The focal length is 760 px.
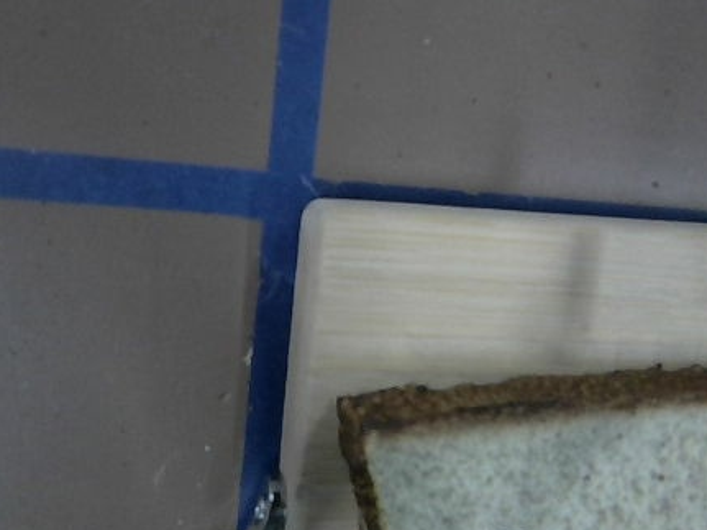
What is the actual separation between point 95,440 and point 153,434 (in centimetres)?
1.2

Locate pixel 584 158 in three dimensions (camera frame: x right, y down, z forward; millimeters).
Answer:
(53, -24, 179)

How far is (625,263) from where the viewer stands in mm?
169

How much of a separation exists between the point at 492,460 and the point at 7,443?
0.338 ft

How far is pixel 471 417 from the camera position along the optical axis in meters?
0.155

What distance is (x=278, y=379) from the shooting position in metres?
0.172

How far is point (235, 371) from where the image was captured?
0.168m

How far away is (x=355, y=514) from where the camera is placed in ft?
0.541

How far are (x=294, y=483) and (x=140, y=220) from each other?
0.212 ft

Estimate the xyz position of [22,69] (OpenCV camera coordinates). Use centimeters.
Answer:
(-6.4, -3.8, 14.7)

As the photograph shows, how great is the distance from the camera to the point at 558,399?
162mm

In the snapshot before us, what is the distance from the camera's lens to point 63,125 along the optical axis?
0.495 feet

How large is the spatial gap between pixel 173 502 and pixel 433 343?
0.070 metres

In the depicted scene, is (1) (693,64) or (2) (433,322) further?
(1) (693,64)

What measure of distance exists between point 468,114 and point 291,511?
9.5cm

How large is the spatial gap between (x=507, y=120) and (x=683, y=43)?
1.77 inches

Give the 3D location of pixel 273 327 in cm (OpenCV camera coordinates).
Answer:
(-1.8, 1.4, 16.9)

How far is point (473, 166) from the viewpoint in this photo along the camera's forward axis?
6.81 inches

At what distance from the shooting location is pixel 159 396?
16.5 centimetres

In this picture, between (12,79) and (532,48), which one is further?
(532,48)
